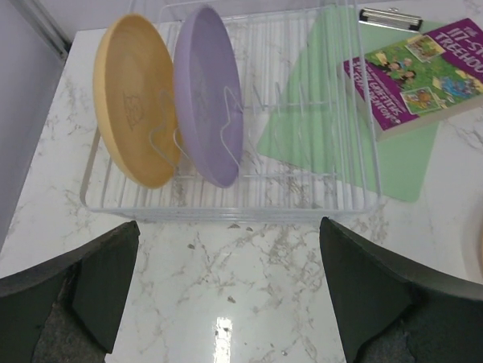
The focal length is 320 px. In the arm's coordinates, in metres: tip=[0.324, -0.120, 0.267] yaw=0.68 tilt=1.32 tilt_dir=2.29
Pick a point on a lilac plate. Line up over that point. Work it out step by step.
Lilac plate: at (206, 80)
Going straight down, the gripper lands at: (263, 294)
Error right in the image ≈ -0.044 m
Error up in the image ≈ 0.212 m
Image right, in the arm's axes = (cos(yaw), sin(yaw)) = (cos(0.68), sin(0.68)) = (0.778, 0.629)
Image up, in the arm's axes = (-sin(yaw), cos(yaw)) = (-0.629, 0.778)
Move = error right × image right + error up × image up = -0.044 × (0.778, 0.629) + 0.212 × (-0.629, 0.778) = (-0.168, 0.137) m
Goal = tip + move = (0.324, -0.120) + (-0.168, 0.137) = (0.156, 0.017) m
Length of the move = √((-0.168)² + 0.137²) = 0.217 m
Lined up before moving (within 0.02 m)? 0.217 ≥ 0.02, so no
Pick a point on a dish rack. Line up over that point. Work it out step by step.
Dish rack: at (273, 191)
Going straight down, the gripper lands at: (263, 294)
Error right in the image ≈ 0.020 m
Error up in the image ≈ 0.130 m
Image right, in the arm's axes = (cos(yaw), sin(yaw)) = (cos(0.68), sin(0.68)) = (0.778, 0.629)
Image up, in the arm's axes = (-sin(yaw), cos(yaw)) = (-0.629, 0.778)
Move = error right × image right + error up × image up = 0.020 × (0.778, 0.629) + 0.130 × (-0.629, 0.778) = (-0.066, 0.114) m
Goal = tip + move = (0.324, -0.120) + (-0.066, 0.114) = (0.258, -0.006) m
Length of the move = √((-0.066)² + 0.114²) = 0.132 m
Lined up before moving (within 0.02 m)? 0.132 ≥ 0.02, so no
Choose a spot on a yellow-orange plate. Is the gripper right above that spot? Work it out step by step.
Yellow-orange plate: at (133, 76)
Going straight down, the gripper lands at: (263, 294)
Error right in the image ≈ -0.131 m
Error up in the image ≈ 0.229 m
Image right, in the arm's axes = (cos(yaw), sin(yaw)) = (cos(0.68), sin(0.68)) = (0.778, 0.629)
Image up, in the arm's axes = (-sin(yaw), cos(yaw)) = (-0.629, 0.778)
Move = error right × image right + error up × image up = -0.131 × (0.778, 0.629) + 0.229 × (-0.629, 0.778) = (-0.246, 0.096) m
Goal = tip + move = (0.324, -0.120) + (-0.246, 0.096) = (0.078, -0.024) m
Length of the move = √((-0.246)² + 0.096²) = 0.264 m
Lined up (within 0.02 m)? 0.264 ≥ 0.02, so no
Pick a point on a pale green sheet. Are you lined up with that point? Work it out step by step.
Pale green sheet: at (293, 129)
Going straight down, the gripper lands at: (263, 294)
Error right in the image ≈ 0.055 m
Error up in the image ≈ 0.223 m
Image right, in the arm's axes = (cos(yaw), sin(yaw)) = (cos(0.68), sin(0.68)) = (0.778, 0.629)
Image up, in the arm's axes = (-sin(yaw), cos(yaw)) = (-0.629, 0.778)
Move = error right × image right + error up × image up = 0.055 × (0.778, 0.629) + 0.223 × (-0.629, 0.778) = (-0.097, 0.208) m
Goal = tip + move = (0.324, -0.120) + (-0.097, 0.208) = (0.227, 0.088) m
Length of the move = √((-0.097)² + 0.208²) = 0.230 m
Lined up (within 0.02 m)? 0.230 ≥ 0.02, so no
